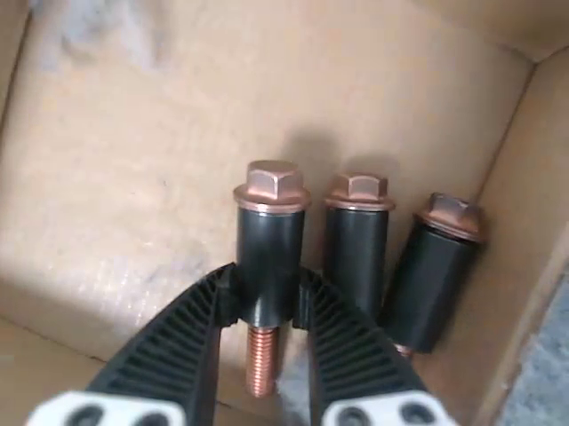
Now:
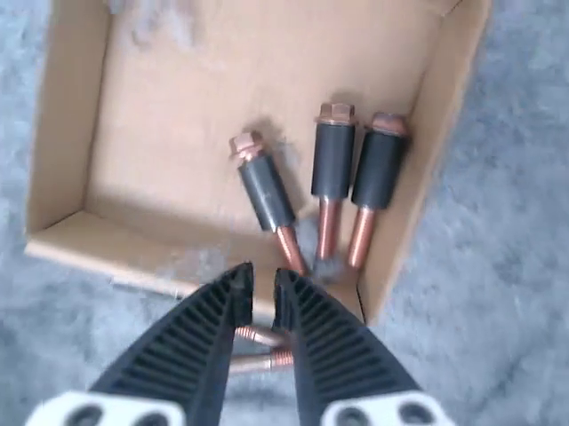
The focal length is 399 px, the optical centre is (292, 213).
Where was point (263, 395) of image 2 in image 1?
out of view
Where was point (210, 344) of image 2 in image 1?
on the gripper
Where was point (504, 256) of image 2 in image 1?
out of view
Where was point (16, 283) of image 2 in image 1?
out of view
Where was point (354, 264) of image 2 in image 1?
hidden
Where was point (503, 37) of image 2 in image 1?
out of view
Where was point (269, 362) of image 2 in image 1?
out of view
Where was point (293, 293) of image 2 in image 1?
on the gripper
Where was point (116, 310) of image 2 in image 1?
out of view
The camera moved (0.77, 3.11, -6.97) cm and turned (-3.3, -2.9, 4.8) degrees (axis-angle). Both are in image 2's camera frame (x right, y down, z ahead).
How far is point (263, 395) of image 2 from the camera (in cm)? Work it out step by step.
In image 1: out of view, so can't triangulate
Estimated depth ~ 22.4 cm
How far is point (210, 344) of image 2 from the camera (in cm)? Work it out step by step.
In image 1: it moves with the camera, so can't triangulate
Estimated depth ~ 9.6 cm
